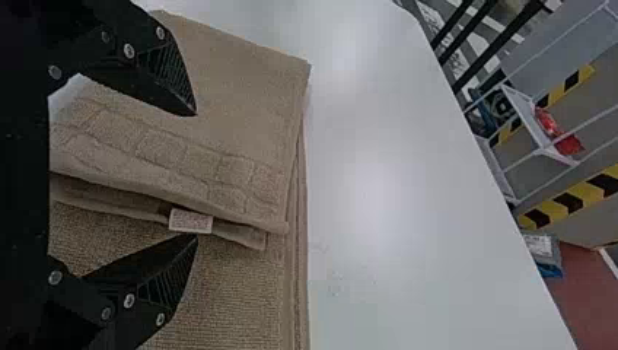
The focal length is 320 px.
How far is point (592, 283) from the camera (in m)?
2.012
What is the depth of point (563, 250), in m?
2.109
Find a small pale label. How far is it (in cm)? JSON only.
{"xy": [187, 222], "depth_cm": 21.9}
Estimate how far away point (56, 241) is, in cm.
18.8
